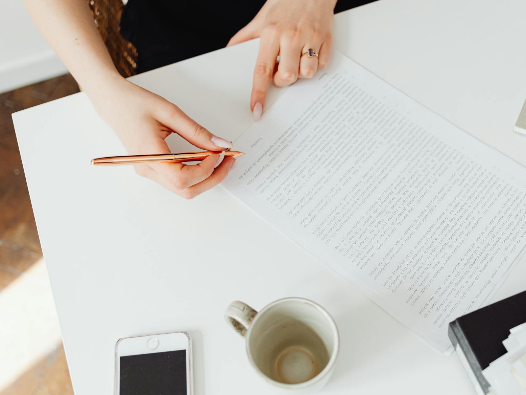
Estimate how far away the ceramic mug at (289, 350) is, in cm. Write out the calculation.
Edges: (226, 321), (334, 321)
Actual size ≈ 11.1 cm
Size in pixels = 334 - 226 = 108 px
Focal length ≈ 460 px
Distance = focal length * actual size / size in pixels = 460 * 11.1 / 108 = 47.3 cm
